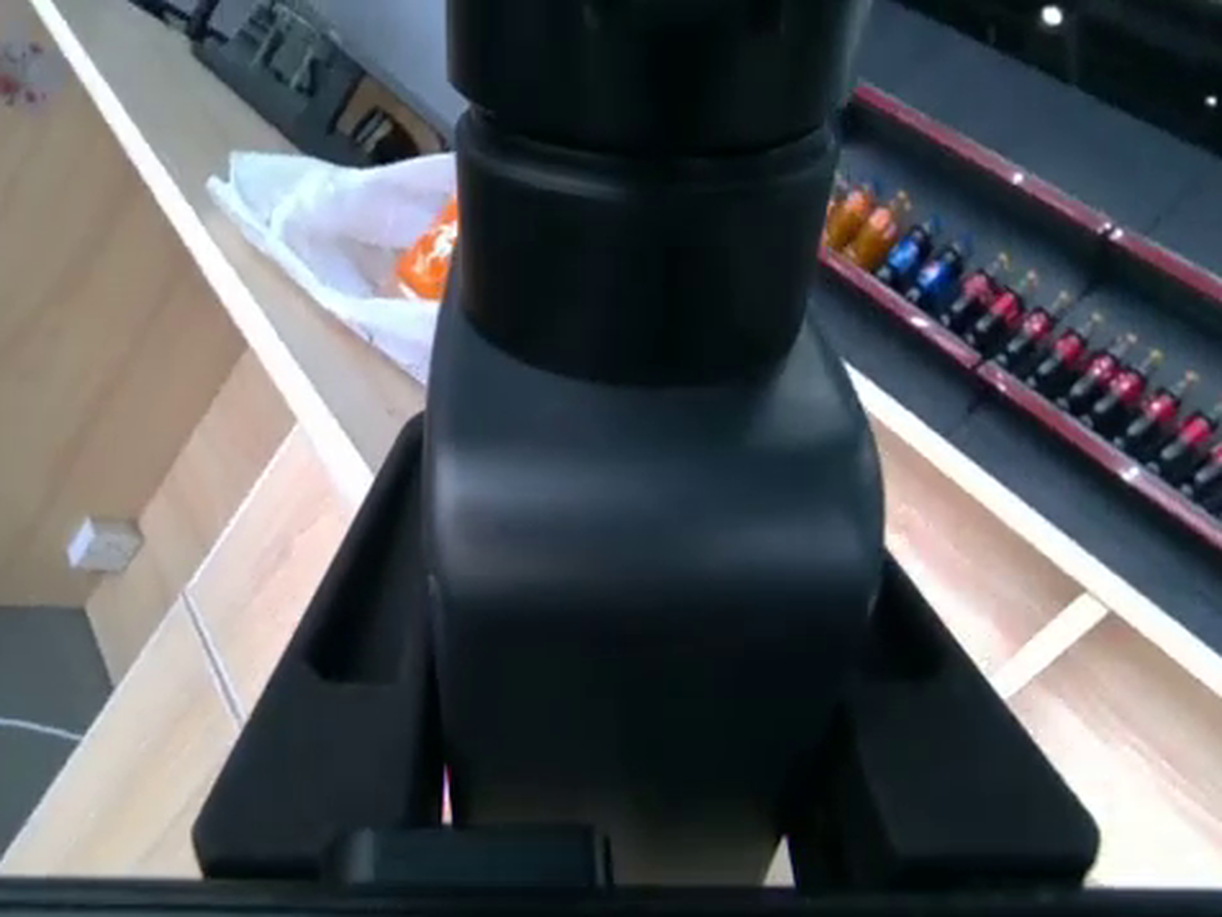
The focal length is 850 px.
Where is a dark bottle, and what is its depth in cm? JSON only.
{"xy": [1146, 432], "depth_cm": 174.7}
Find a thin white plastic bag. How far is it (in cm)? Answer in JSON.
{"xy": [329, 219], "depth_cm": 62.5}
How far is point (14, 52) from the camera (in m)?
0.93
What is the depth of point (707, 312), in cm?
6.9
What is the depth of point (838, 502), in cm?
6.8
